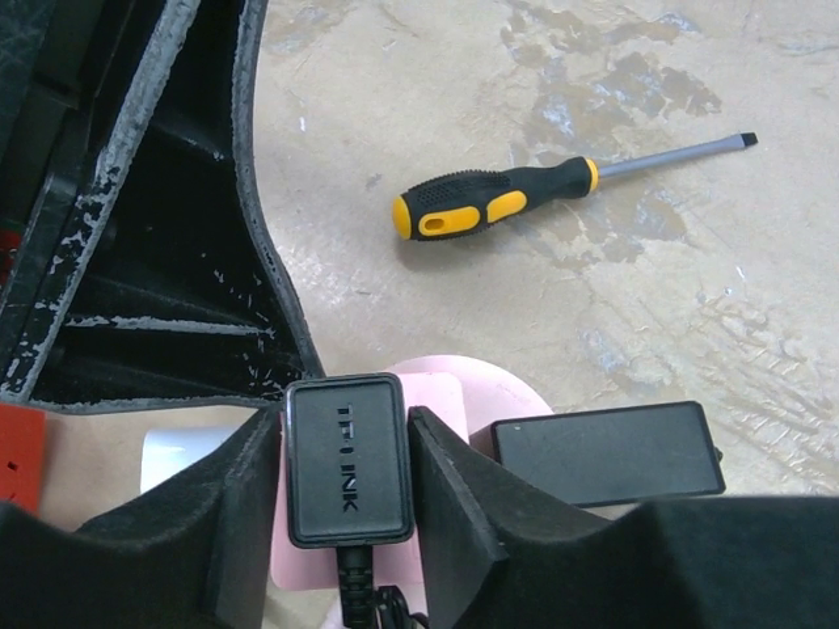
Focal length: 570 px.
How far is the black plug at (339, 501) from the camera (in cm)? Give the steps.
Physical span ≈ 2.5 cm
Edge pixels: (289, 503), (412, 499)
Span in the image = √((412 - 289)² + (503 - 499)²) = 123 px
Depth = focal length × physical span / span in the image = 570 × 2.5 / 123 = 11.6 cm
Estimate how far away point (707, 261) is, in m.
0.276
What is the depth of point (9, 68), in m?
0.087
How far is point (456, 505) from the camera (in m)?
0.082
